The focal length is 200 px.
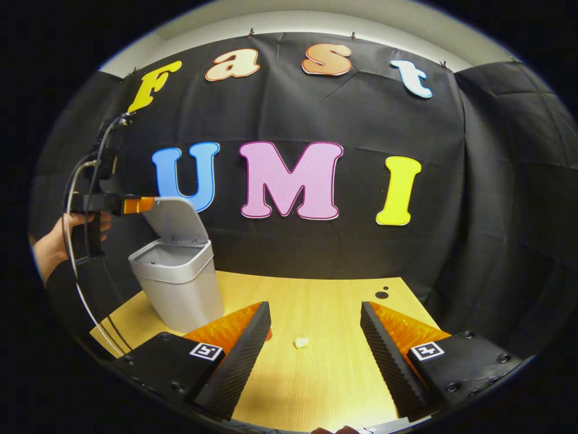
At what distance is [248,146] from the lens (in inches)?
24.88

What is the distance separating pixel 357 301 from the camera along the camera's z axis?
0.648m

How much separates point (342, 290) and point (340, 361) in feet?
1.255

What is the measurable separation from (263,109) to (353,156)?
1.244 ft

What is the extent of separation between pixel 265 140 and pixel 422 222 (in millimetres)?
728

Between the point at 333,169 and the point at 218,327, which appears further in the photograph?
the point at 333,169

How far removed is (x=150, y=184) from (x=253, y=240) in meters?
0.564

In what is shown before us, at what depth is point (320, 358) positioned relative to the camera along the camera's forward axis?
383 millimetres

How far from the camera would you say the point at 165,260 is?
0.555 meters

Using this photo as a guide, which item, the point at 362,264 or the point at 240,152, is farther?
the point at 362,264

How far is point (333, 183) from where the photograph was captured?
65.3 centimetres

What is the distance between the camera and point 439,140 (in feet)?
1.899

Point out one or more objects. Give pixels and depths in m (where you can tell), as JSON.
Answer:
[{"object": "cable", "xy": [79, 283]}, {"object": "small crumpled paper", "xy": [301, 342], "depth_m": 0.440}, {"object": "bin", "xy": [182, 286], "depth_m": 0.392}, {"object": "wooden table", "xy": [330, 380]}]

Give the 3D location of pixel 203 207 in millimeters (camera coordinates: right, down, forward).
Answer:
(-341, -46, 718)

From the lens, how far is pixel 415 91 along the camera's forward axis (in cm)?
53.2

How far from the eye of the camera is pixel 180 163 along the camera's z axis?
66.3cm

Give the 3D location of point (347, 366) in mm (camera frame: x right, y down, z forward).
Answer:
(141, 446, 341)

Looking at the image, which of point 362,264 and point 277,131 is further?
point 362,264
